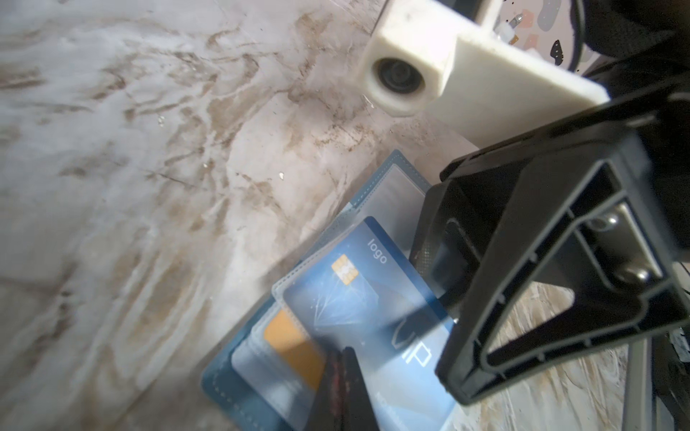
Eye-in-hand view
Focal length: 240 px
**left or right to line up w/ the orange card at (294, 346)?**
left

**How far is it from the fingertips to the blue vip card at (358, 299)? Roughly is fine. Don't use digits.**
one inch

